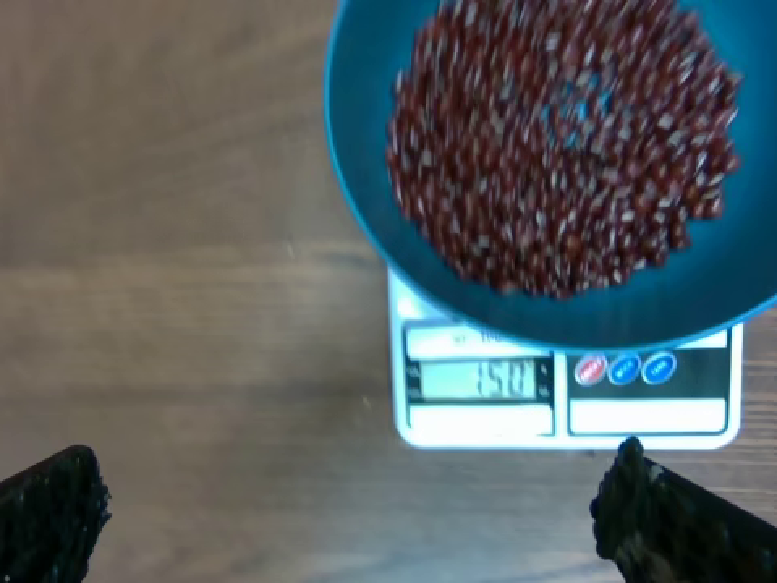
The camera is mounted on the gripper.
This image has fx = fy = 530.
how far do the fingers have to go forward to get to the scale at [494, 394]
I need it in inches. 5.1 inches
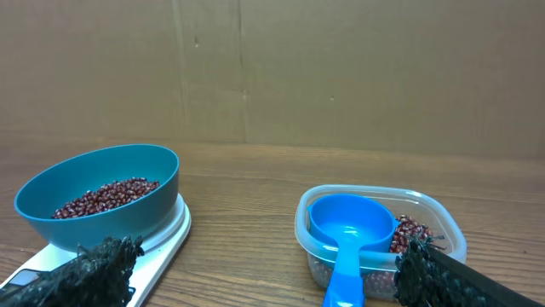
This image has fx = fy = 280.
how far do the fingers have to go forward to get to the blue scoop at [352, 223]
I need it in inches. 7.6 inches
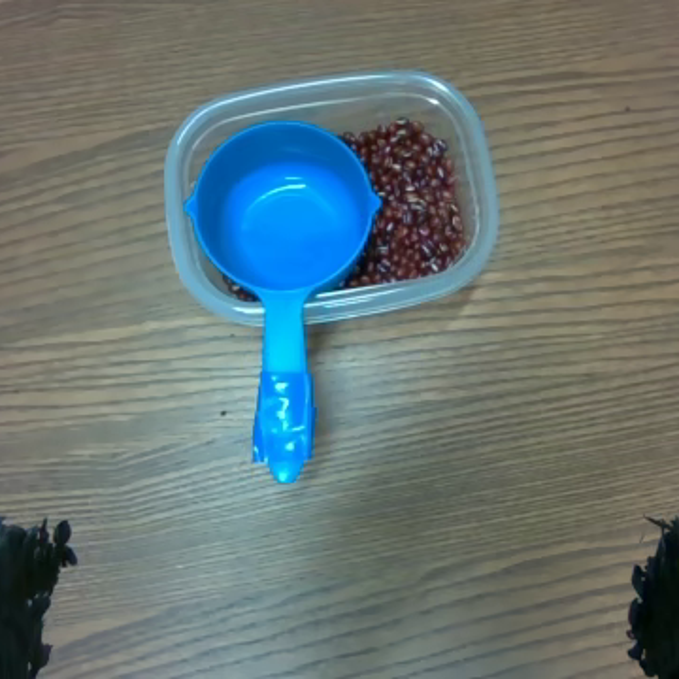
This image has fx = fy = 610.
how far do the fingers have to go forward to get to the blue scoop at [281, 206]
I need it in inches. 10.3 inches
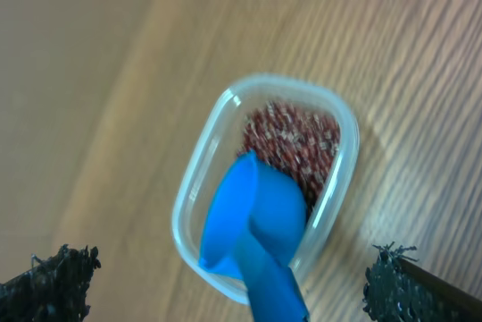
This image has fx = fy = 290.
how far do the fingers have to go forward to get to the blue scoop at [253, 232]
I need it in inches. 2.5 inches
